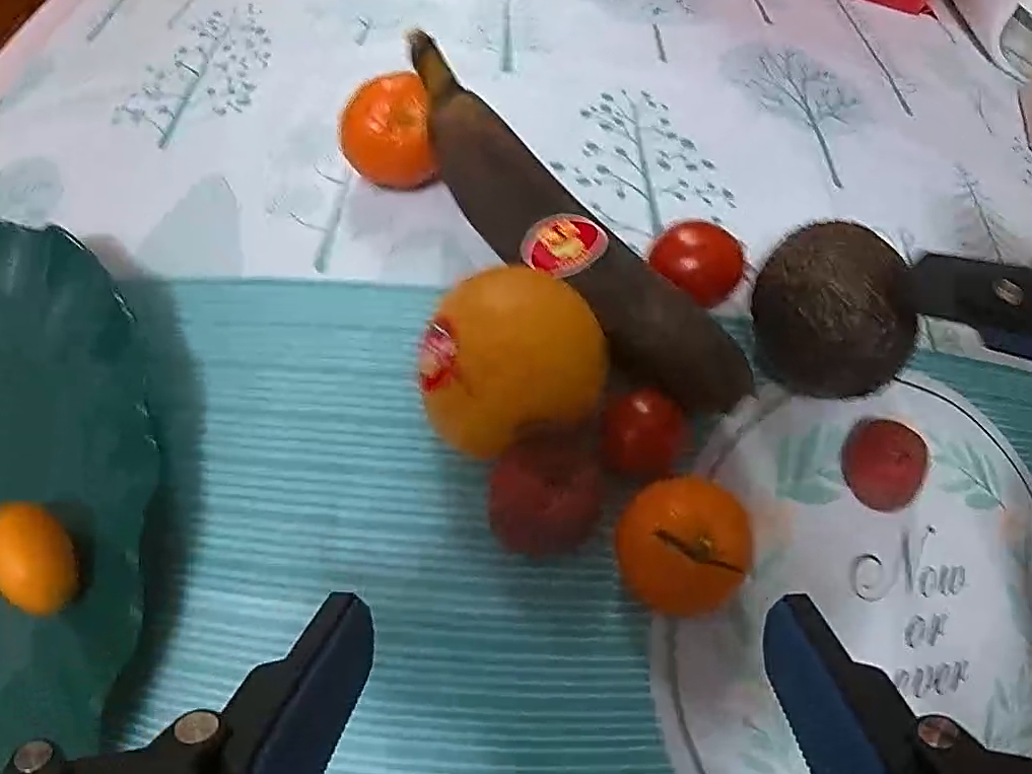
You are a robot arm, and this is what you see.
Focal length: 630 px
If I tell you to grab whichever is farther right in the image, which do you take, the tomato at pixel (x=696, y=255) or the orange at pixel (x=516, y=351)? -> the tomato
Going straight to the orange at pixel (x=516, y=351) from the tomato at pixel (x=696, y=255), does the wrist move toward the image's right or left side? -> left
